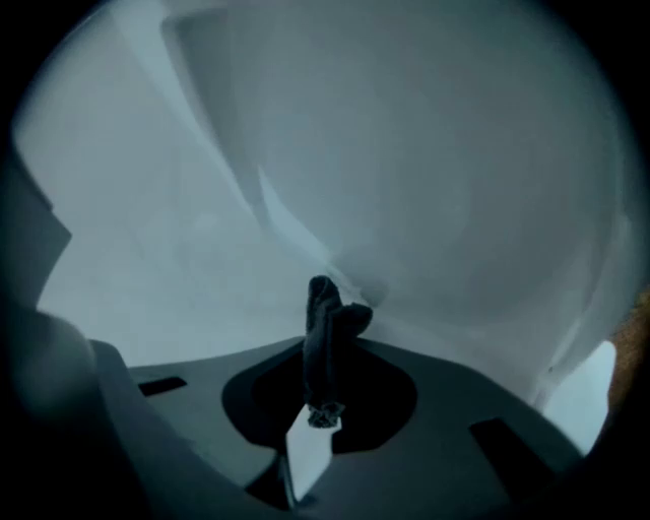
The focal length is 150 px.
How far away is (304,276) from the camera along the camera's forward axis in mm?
152

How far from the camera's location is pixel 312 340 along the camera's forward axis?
0.09m

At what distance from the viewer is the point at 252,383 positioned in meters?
0.05

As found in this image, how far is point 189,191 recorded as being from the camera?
11.8 cm

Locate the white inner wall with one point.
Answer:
(428,172)

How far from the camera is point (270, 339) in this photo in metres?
0.14

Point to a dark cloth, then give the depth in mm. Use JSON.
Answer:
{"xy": [328, 326], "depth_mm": 97}
